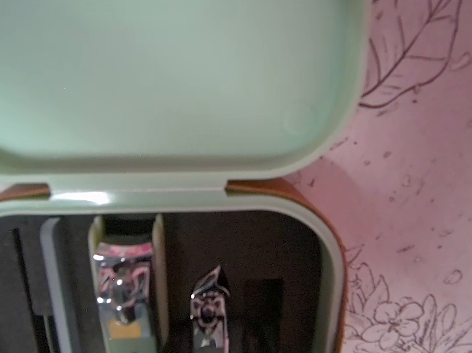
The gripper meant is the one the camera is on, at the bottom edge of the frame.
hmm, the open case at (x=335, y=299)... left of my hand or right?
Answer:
right
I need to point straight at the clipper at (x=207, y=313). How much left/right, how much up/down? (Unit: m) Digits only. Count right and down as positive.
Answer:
-0.003, -0.015
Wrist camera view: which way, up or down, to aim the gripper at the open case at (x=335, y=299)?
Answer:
up
